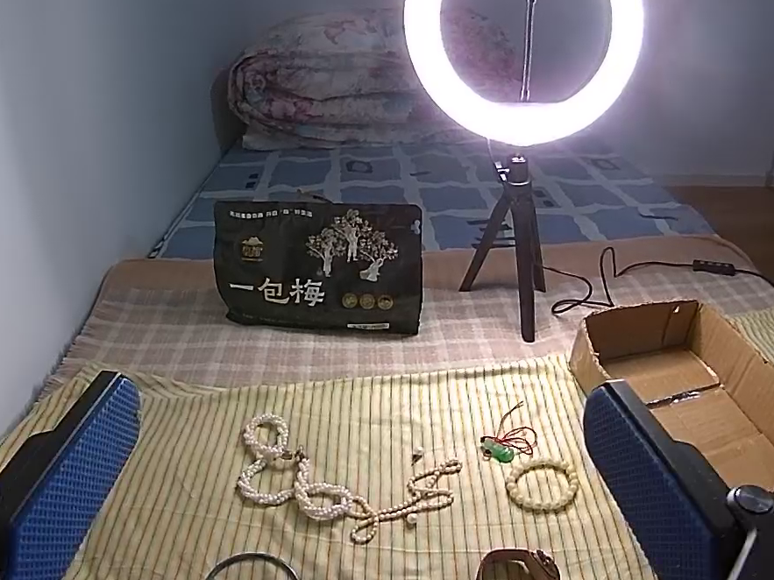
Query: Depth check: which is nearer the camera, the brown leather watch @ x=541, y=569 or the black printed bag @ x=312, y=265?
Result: The brown leather watch
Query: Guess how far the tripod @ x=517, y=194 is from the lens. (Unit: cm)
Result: 58 cm
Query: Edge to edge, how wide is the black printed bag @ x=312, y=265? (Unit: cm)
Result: 14 cm
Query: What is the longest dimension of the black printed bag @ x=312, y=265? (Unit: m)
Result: 0.24 m
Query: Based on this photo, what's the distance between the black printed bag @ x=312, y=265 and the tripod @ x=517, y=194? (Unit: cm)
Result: 24 cm
